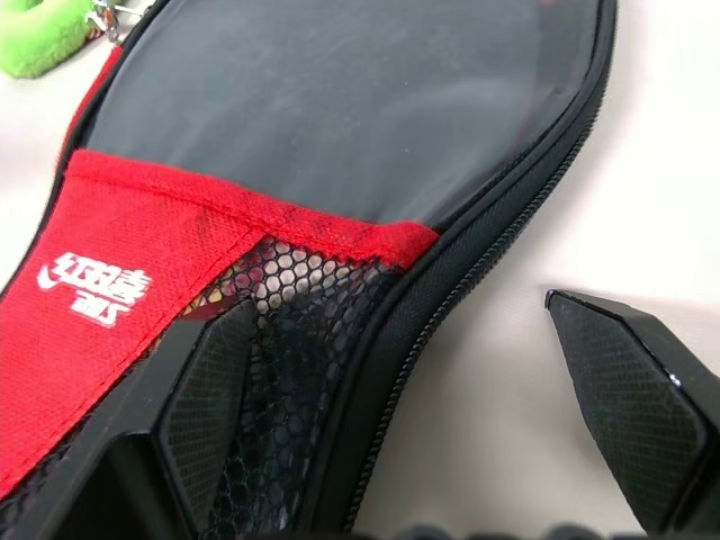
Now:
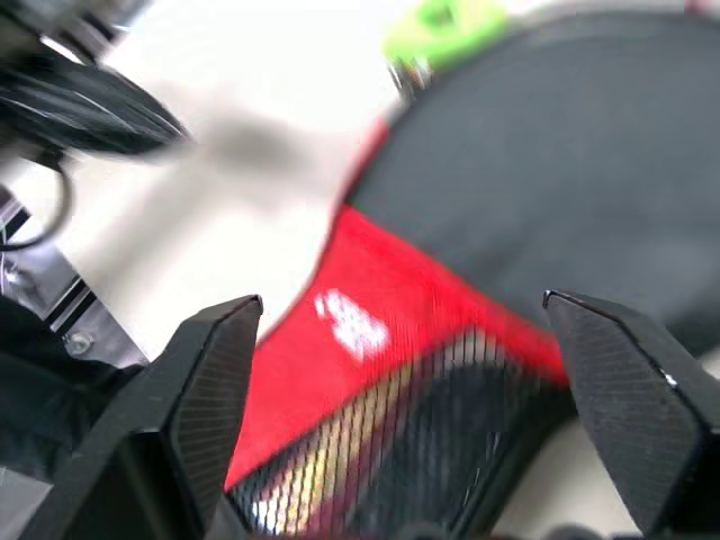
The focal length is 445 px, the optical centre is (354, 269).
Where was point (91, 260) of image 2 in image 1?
out of view
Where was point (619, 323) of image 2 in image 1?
on the gripper
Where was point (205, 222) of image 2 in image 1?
out of view
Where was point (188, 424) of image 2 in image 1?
on the gripper
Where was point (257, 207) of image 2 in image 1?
out of view
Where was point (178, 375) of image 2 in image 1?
on the gripper
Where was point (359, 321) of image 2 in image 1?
moved
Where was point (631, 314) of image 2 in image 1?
on the gripper
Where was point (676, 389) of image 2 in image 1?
on the gripper
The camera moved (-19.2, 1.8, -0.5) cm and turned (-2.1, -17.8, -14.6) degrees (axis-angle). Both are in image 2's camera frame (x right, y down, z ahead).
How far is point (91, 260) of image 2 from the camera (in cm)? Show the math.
Same point in image 1: out of view, so can't triangulate
Depth by eye ≈ 31.6 cm
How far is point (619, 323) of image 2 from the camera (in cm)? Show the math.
Same point in image 1: it moves with the camera, so can't triangulate
Depth by eye ≈ 7.8 cm
